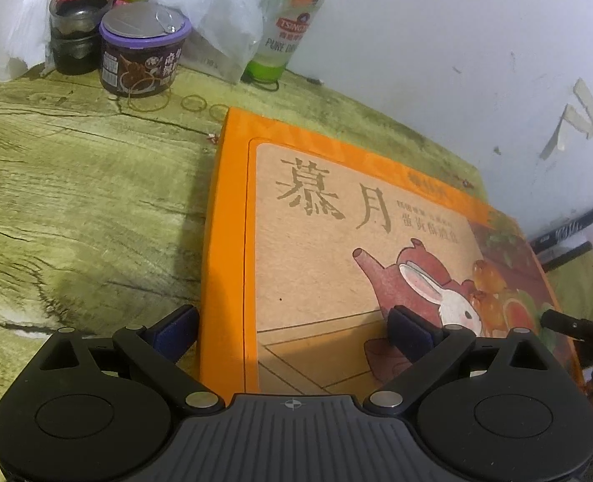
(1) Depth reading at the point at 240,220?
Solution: 152 millimeters
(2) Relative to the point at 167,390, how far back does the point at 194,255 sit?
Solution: 180 millimeters
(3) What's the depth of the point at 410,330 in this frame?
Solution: 122 millimeters
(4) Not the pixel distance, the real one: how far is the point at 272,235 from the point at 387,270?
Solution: 68 millimeters
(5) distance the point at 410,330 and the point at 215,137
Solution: 269 millimeters
